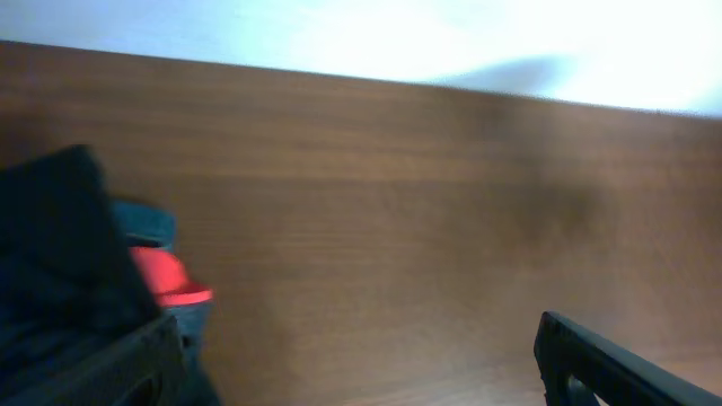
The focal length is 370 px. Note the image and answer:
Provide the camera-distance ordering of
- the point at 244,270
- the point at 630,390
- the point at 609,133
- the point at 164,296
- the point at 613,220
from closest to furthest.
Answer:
the point at 630,390, the point at 164,296, the point at 244,270, the point at 613,220, the point at 609,133

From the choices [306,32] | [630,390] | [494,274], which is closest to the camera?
[630,390]

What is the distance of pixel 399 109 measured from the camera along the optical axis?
1.670 ft

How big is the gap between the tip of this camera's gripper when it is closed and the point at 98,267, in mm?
261

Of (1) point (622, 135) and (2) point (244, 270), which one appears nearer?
(2) point (244, 270)

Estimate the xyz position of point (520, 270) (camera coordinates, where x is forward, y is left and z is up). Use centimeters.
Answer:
(48.1, -20.9, -8.7)

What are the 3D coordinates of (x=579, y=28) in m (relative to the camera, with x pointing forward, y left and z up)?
(0.449, -0.270, 0.217)

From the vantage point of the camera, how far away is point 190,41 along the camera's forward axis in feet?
1.357

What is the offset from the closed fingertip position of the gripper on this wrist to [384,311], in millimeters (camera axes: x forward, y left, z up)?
(317, -26, -88)

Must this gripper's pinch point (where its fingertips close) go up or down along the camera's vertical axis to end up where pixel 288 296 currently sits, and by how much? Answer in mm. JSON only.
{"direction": "down", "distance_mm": 64}

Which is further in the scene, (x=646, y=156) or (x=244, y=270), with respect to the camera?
(x=646, y=156)

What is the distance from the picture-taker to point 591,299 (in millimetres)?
499

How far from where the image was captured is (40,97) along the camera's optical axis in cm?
38.2

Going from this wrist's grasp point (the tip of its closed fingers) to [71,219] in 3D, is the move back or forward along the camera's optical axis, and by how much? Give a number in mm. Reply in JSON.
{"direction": "forward", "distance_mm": 177}

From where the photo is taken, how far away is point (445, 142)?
51.3cm

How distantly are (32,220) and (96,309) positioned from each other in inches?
3.28

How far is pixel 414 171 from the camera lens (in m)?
0.484

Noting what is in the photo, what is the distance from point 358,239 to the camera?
0.431 meters

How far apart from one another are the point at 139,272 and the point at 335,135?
0.898 feet

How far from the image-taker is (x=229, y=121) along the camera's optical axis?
43.3 centimetres

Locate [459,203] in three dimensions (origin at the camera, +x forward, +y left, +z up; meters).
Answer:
(0.488, -0.130, 0.000)

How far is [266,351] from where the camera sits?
0.365 meters

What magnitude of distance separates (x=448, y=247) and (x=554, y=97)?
34.0 centimetres

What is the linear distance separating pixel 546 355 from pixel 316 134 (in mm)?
403

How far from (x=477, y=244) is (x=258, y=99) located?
0.333 metres

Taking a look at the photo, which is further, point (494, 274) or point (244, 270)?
point (494, 274)

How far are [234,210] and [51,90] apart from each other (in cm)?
23.1
